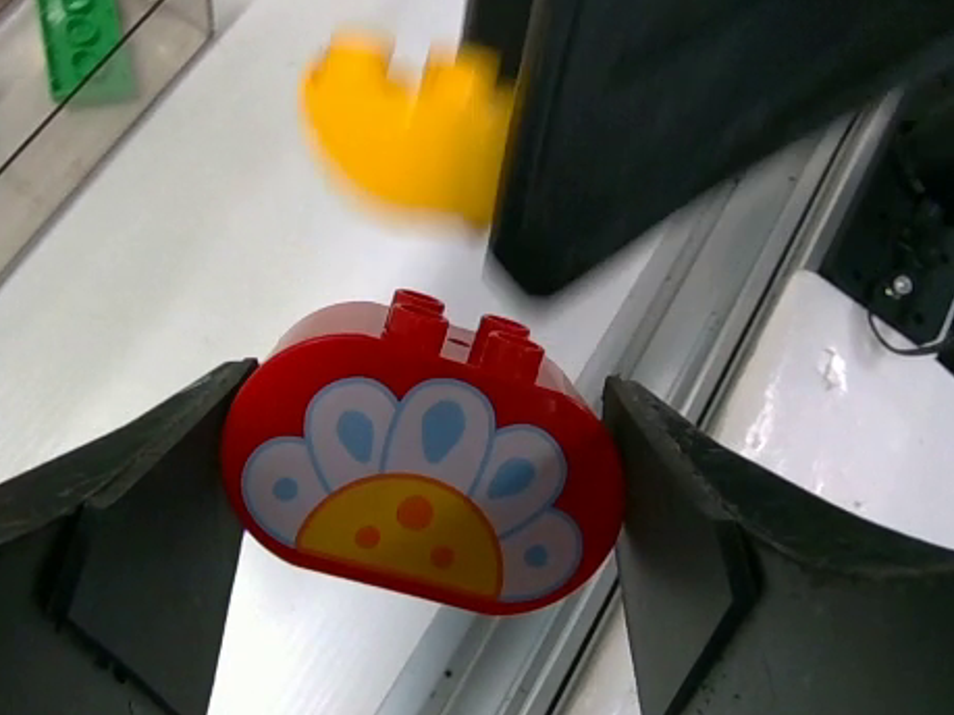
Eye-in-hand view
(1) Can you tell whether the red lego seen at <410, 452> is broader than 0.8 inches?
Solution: yes
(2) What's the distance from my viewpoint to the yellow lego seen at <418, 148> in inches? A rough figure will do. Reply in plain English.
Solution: The yellow lego seen at <418, 148> sits about 5 inches away.
